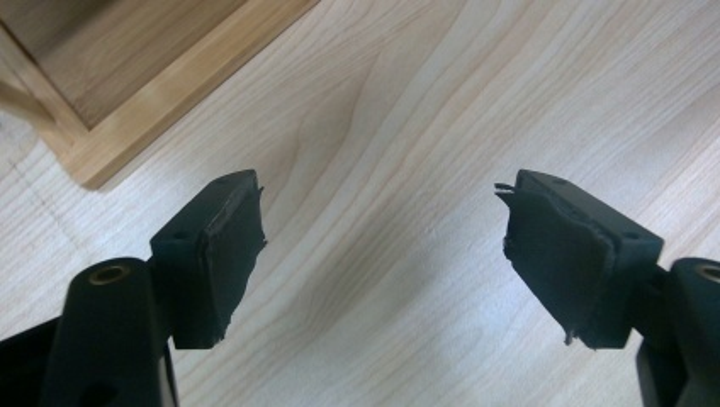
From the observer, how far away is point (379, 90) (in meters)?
0.192

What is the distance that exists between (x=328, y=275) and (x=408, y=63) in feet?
0.385

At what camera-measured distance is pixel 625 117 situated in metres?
0.186

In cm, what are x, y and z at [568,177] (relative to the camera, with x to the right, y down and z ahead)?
(10.3, -1.3, 18.2)

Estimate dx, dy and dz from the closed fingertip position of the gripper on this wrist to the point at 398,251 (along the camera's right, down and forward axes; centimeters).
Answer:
(1.4, 2.8, 7.0)

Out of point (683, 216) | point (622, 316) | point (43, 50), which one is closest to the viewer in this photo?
point (622, 316)

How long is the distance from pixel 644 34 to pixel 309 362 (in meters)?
0.239

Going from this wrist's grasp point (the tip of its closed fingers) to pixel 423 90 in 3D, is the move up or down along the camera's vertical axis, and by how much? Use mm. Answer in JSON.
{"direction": "up", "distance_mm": 54}

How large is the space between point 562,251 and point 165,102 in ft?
0.612

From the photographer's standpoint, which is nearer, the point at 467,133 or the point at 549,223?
the point at 549,223

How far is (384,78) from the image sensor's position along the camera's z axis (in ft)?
0.635

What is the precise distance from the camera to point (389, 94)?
0.192 metres

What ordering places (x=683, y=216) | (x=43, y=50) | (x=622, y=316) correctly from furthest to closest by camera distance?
(x=43, y=50)
(x=683, y=216)
(x=622, y=316)

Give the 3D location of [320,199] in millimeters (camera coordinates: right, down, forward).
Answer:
(-20, -2, 184)

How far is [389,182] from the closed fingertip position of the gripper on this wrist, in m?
0.077

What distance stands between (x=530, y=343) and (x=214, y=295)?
0.150 m

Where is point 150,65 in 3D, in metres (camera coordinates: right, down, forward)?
(-0.112, -0.074, 0.195)

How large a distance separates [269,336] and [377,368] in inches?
2.08

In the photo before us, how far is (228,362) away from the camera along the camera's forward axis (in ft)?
0.565

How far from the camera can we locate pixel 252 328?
0.174 metres

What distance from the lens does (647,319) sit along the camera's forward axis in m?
0.069

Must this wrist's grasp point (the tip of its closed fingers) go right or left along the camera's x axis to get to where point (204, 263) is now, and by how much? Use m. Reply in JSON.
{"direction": "left", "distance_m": 0.036}

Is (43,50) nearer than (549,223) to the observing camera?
No

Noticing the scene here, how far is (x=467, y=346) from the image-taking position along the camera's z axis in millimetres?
170

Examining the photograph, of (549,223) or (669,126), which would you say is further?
(669,126)

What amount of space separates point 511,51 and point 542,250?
0.142 meters

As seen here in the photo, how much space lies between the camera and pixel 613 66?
19.1 cm
